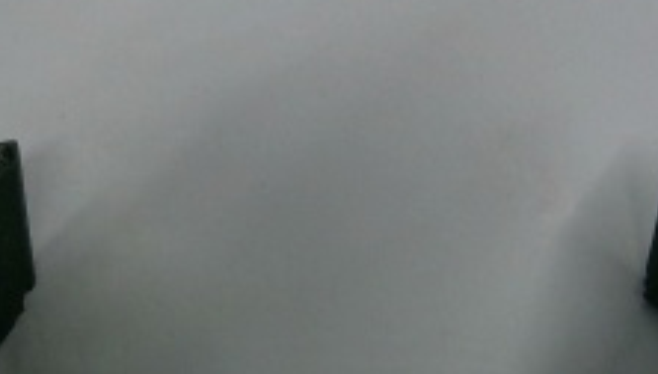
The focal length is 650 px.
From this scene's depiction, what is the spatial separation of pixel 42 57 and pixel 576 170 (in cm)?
9.7

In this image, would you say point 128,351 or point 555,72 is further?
point 555,72

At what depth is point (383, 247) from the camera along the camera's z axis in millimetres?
106

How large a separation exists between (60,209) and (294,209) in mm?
39

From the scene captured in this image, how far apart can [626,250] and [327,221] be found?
0.159ft

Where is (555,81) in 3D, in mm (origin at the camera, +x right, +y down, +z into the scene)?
(41, -19, 119)

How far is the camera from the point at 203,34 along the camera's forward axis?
4.62 inches

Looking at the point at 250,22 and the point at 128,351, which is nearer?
the point at 128,351

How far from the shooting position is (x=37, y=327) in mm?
98

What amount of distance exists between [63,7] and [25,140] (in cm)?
2.8

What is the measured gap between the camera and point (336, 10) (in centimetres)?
12.1

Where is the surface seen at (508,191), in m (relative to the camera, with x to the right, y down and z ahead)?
(0.030, 0.000, 0.111)

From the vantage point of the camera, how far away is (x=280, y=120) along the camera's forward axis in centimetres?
11.2

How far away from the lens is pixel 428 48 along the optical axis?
119mm

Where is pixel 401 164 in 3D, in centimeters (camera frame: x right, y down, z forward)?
(1.2, -0.4, 11.1)

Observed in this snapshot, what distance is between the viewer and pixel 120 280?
0.332 ft

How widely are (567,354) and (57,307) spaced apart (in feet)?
0.257

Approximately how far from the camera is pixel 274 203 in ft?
0.353

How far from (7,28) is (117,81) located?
0.025 meters

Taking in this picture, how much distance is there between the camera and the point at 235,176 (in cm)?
10.9

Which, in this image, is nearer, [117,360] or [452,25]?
[117,360]
